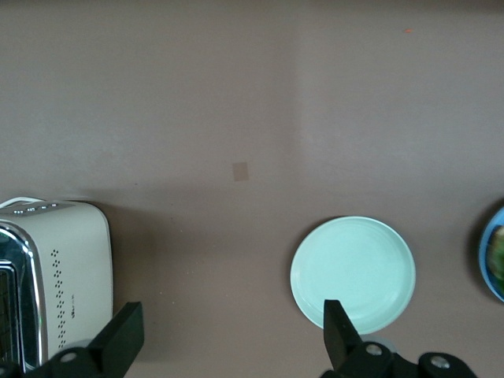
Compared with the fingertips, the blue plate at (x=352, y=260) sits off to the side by 17.1 cm to the right.
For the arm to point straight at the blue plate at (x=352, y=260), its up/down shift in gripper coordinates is 7.9 cm down.
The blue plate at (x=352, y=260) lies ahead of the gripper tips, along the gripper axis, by 33.2 cm.
